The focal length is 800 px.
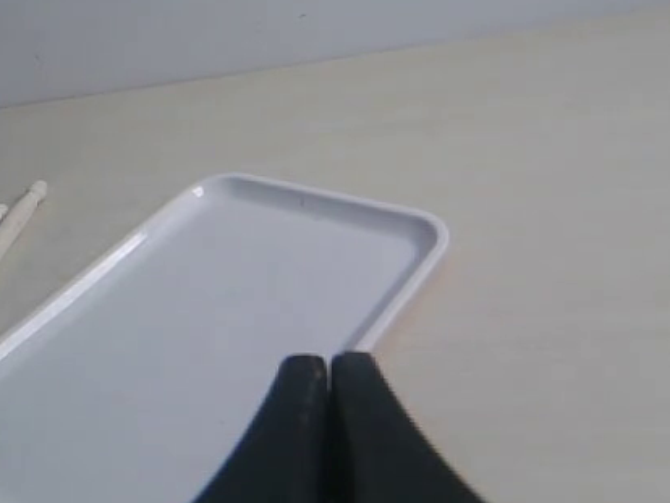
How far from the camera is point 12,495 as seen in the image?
360 mm

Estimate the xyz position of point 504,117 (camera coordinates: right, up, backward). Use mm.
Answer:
(116, 92, -544)

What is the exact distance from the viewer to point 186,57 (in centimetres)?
68.9

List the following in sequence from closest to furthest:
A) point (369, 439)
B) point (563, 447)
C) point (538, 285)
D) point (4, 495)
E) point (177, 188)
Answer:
point (369, 439), point (563, 447), point (4, 495), point (538, 285), point (177, 188)

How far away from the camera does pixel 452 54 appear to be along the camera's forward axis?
2.106 feet

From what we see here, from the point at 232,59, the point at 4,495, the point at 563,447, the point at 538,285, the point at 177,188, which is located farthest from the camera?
the point at 232,59

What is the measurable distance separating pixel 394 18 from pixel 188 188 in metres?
0.24

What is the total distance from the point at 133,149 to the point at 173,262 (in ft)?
0.56

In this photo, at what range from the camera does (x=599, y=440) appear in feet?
1.07

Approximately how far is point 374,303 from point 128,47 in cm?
39.8

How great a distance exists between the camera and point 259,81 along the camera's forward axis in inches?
26.42

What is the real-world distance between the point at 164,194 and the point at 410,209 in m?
0.18

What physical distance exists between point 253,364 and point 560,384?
144mm

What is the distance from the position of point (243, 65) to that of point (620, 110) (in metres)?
0.32

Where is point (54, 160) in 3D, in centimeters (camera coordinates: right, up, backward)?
(-22.1, 7.1, -62.2)

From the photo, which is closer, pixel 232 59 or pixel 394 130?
pixel 394 130

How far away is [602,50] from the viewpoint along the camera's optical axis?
1.955 ft

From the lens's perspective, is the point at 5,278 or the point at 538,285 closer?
the point at 538,285

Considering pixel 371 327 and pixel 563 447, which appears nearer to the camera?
pixel 563 447

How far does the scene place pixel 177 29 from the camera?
673 millimetres

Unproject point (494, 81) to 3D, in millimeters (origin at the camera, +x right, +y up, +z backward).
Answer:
(118, 126, -589)

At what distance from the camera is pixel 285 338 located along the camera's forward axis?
40.5 cm

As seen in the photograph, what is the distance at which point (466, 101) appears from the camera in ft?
1.88
